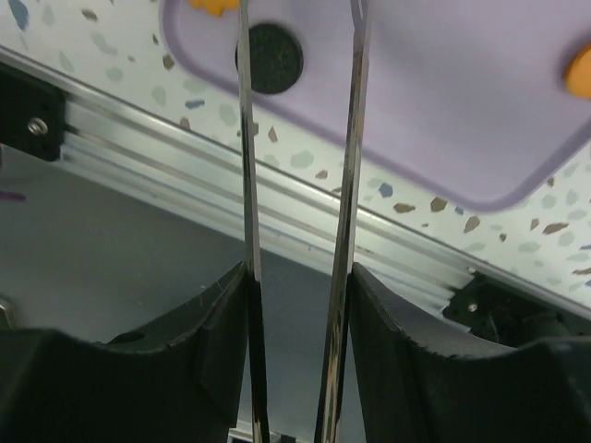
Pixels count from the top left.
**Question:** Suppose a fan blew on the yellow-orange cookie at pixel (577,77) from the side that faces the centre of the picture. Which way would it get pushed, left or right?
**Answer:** right

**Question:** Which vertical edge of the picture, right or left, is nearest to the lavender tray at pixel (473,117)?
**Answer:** right

